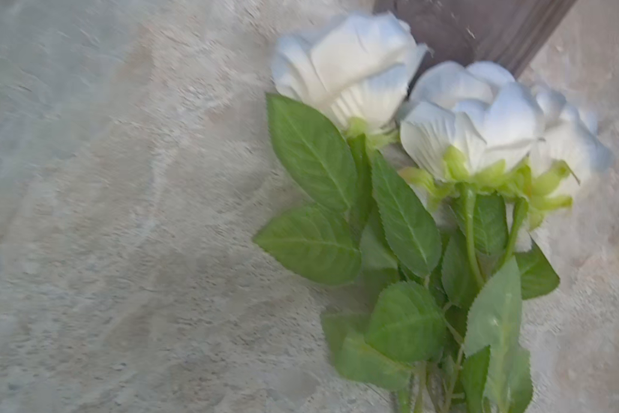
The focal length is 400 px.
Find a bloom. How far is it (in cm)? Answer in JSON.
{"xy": [343, 68], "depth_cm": 18.5}
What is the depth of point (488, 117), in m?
0.185
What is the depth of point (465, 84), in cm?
18.9
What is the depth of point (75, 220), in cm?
17.2
